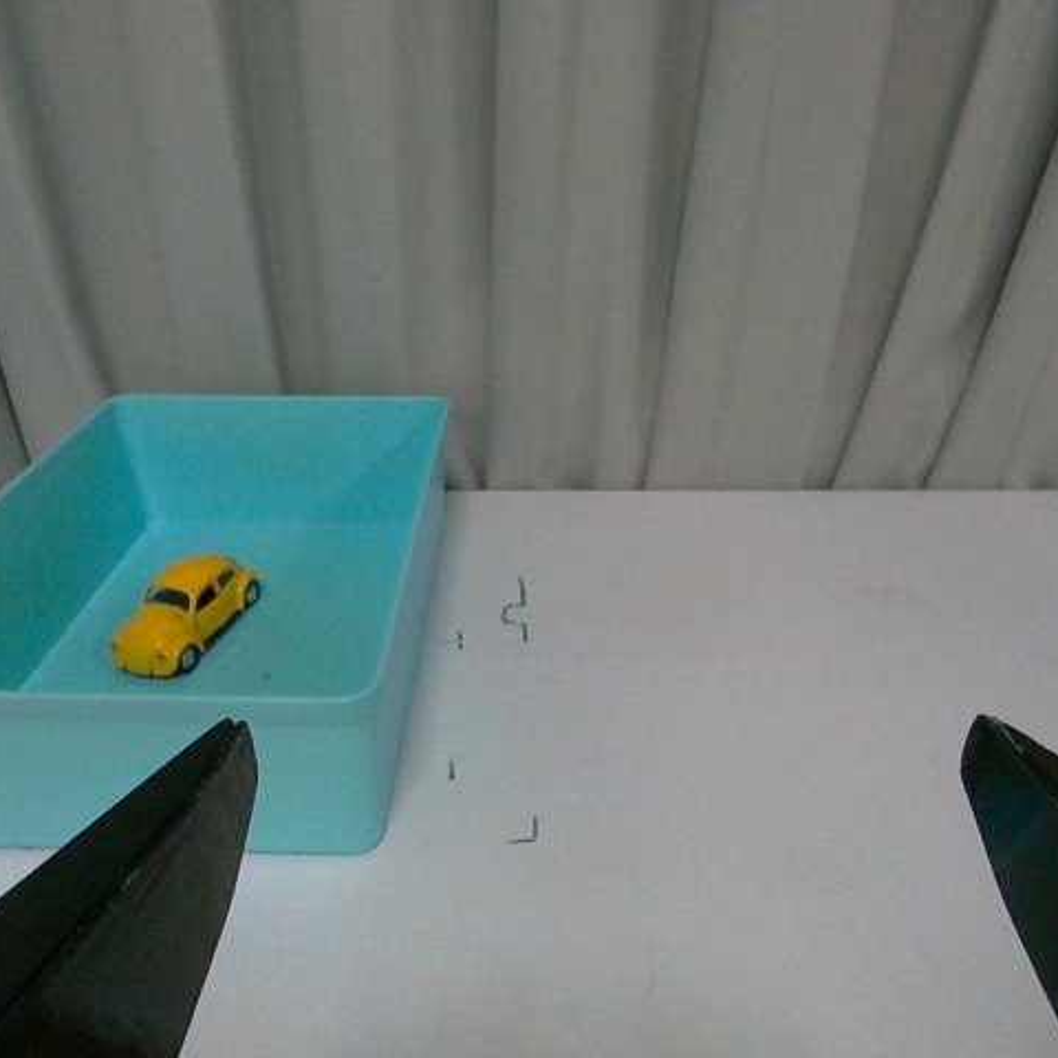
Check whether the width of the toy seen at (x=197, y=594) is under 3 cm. no
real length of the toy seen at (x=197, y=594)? 0.085 m
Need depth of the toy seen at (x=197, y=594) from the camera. 0.499 m
